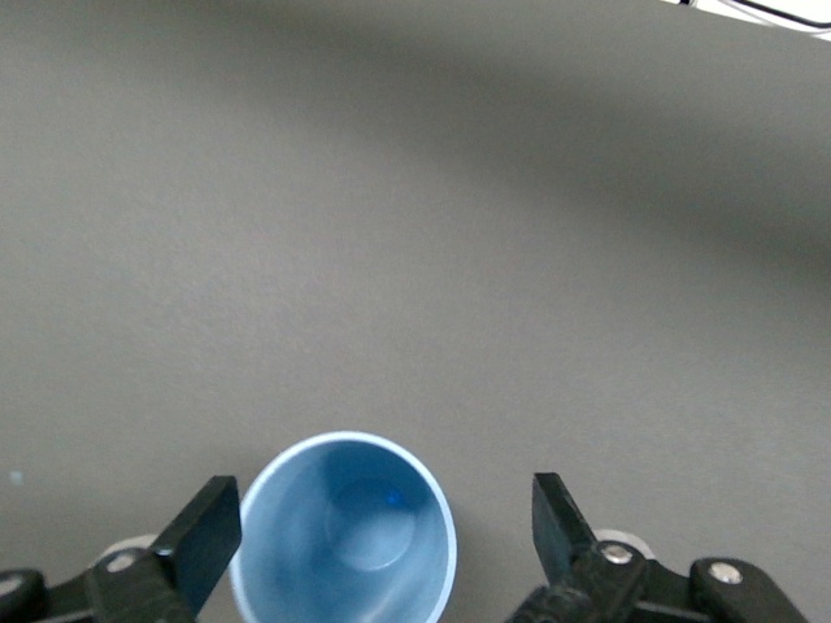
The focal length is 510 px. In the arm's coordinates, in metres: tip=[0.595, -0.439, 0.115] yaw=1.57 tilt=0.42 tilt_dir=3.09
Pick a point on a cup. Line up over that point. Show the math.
Cup: pixel (351, 532)
Spot straight below the gripper: (397, 501)
Offset right in the picture ≈ -0.024 m
Offset up in the picture ≈ -0.015 m
Picture right, in the arm's axes = (cos(yaw), sin(yaw)) = (cos(1.57), sin(1.57)) = (0.001, 1.000)
Picture up, in the arm's axes = (-sin(yaw), cos(yaw)) = (-1.000, 0.001)
Move = offset right × picture right + offset up × picture up = -0.024 × (0.001, 1.000) + (-0.015) × (-1.000, 0.001) = (0.015, -0.024) m
Target = tip + move = (0.595, -0.439) + (0.015, -0.024) = (0.610, -0.463) m
Distance to move = √(0.015² + (-0.024)²) = 0.028 m
Lined up before the move (within 0.02 m)? 0.028 ≥ 0.02, so no
